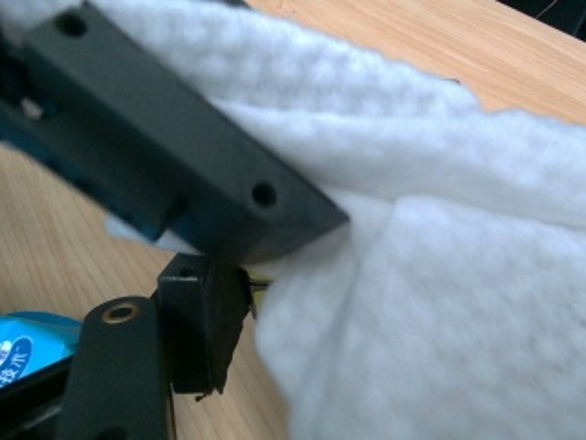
> How far away from the viewer does the wipe at [500, 275] sit?
~46 mm
> Give me the depth of point [204, 338].
~71 mm
> Tell me how far into the scene point [125, 292] sits, measured from the camera.
~190 mm
> Need depth of point [544, 74] from the camera.
~301 mm
> Is point [17, 175] less than 100 mm out from the lens? Write 1 for yes and 0 for no.
0
> Give me the direct distance from the wipe at [500, 275] to point [17, 175].
~272 mm
> What depth does the camera see point [54, 197] at?
~230 mm
